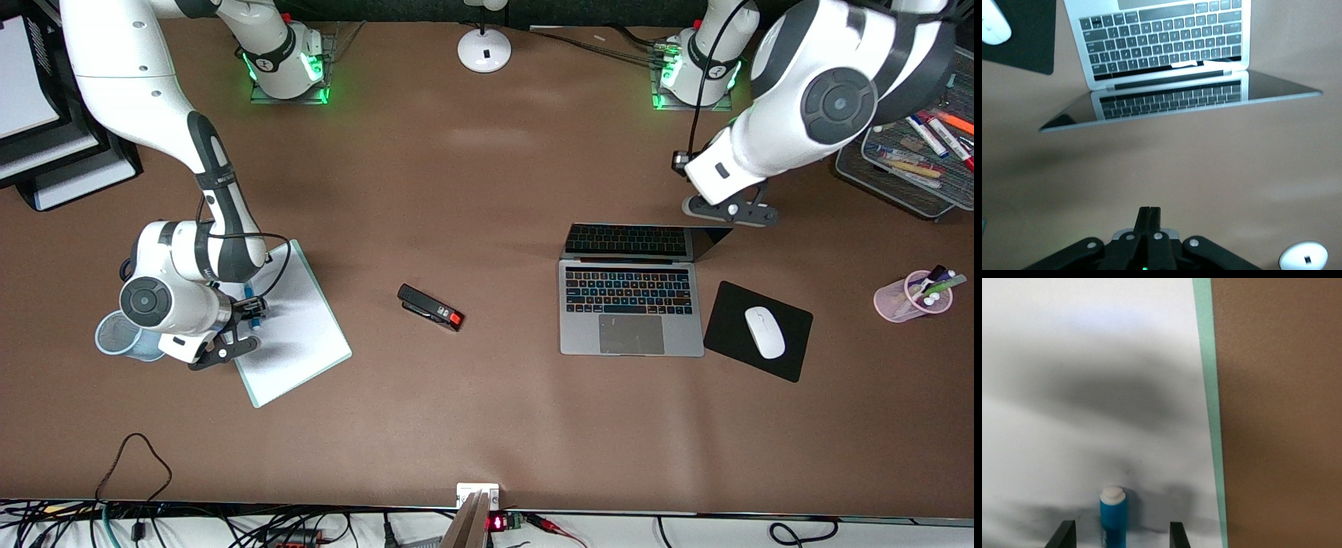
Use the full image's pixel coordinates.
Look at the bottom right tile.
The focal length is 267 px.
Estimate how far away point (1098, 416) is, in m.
0.152
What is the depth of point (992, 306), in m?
0.133
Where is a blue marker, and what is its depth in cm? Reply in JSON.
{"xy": [1113, 541], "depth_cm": 16.2}
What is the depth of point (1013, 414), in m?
0.150
